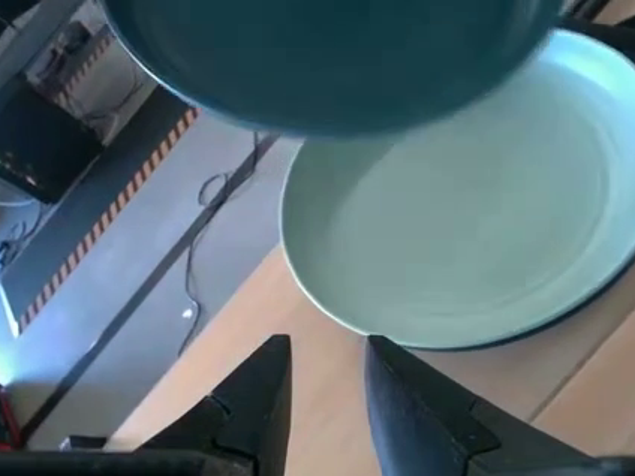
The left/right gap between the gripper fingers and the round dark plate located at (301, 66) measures 6 mm to the left.
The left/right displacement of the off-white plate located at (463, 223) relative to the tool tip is 90 mm to the right.
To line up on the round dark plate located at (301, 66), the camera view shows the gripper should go up.
